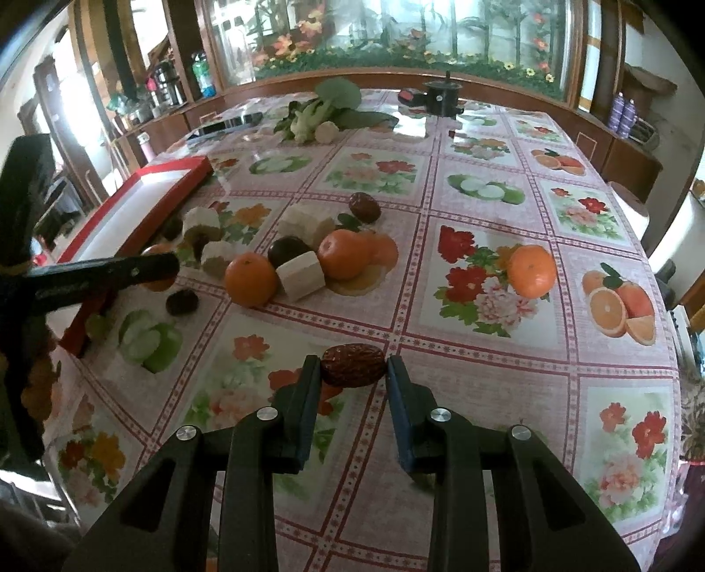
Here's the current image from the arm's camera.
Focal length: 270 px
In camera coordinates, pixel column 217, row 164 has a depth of 334 millimeters.
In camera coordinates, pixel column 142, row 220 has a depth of 217 millimeters.
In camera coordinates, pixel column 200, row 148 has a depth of 402 millimeters.
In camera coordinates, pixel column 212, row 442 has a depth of 67 millimeters.
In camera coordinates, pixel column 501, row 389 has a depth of 129 millimeters.
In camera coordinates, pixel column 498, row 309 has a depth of 160 millimeters.
